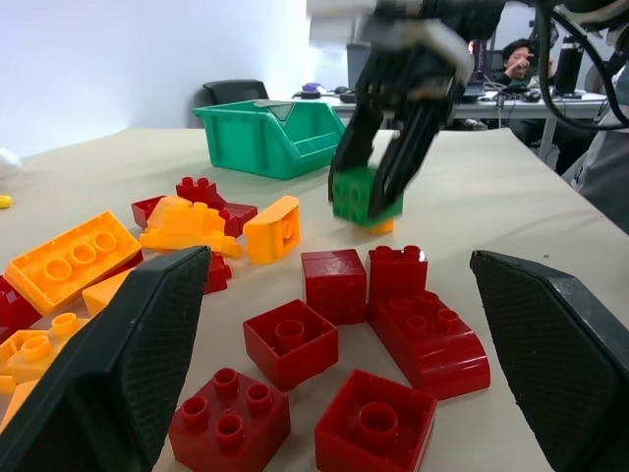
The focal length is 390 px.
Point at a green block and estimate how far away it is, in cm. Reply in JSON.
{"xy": [352, 186], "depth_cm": 24.8}
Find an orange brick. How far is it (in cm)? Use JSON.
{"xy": [51, 274], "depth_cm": 20.2}
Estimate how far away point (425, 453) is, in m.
0.127
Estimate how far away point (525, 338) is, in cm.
7.8
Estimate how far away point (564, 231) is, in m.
0.300
